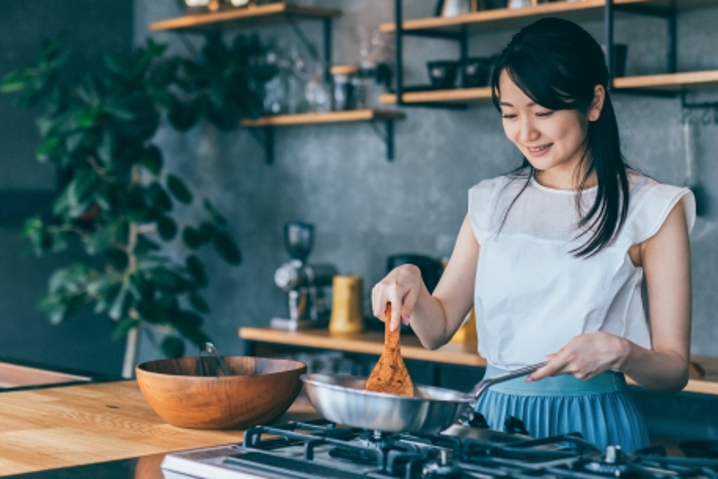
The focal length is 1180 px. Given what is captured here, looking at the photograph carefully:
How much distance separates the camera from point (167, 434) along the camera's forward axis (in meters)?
1.96

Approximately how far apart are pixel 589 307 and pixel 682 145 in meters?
2.01

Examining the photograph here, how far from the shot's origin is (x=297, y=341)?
4350 millimetres

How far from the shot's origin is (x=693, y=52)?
3.80m

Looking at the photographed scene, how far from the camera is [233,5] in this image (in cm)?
513

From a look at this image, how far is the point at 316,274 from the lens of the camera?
15.1ft

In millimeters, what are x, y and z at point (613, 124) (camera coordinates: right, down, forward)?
(444, -200, 2053)

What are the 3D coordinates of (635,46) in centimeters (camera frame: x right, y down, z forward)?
(93, -65, 396)

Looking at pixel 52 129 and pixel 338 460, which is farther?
pixel 52 129

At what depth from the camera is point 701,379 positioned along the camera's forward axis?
128 inches

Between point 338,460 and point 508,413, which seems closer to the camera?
point 338,460

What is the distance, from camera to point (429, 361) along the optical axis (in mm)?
3988

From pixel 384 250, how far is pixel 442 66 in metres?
0.90

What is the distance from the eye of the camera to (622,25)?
157 inches

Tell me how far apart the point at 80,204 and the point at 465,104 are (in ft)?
5.52

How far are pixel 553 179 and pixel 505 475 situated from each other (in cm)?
88

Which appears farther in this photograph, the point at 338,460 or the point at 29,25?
the point at 29,25

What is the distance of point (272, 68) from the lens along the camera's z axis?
4974 mm

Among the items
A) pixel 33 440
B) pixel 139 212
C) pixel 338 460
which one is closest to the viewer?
pixel 338 460

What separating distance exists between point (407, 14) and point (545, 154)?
110 inches

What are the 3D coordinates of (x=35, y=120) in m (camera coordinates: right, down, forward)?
(-1.52, -0.56, 5.60)

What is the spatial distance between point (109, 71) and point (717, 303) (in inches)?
127

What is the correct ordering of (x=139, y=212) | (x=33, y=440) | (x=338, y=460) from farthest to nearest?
(x=139, y=212) → (x=33, y=440) → (x=338, y=460)
